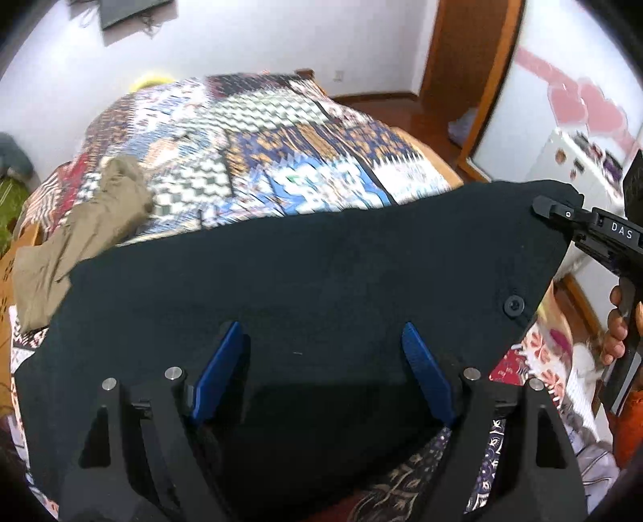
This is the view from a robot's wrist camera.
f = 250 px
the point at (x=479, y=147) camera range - 1035 mm
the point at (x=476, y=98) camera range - 1262 mm
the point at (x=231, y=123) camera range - 341 mm
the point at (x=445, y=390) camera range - 72 mm
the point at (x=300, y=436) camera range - 120 mm
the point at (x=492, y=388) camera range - 64 mm
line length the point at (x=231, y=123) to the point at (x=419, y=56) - 2108 mm
